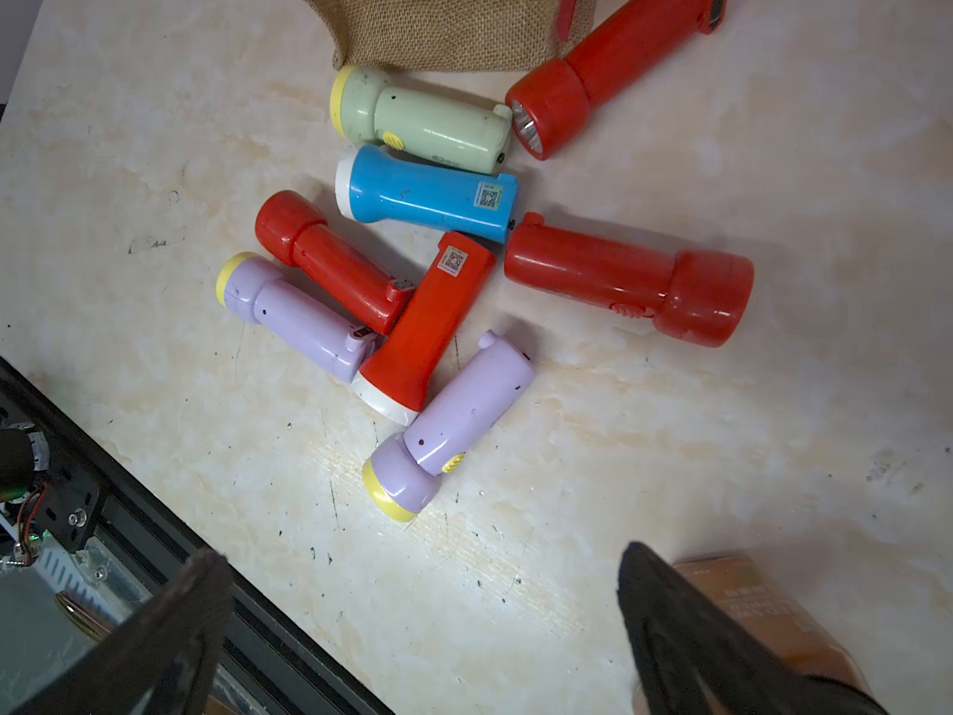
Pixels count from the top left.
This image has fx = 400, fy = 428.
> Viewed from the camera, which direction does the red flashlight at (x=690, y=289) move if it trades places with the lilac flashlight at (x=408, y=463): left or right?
Left.
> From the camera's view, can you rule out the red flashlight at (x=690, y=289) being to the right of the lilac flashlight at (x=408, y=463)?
No.
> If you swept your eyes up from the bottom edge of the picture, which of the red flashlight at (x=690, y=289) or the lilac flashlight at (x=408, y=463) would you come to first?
The lilac flashlight.
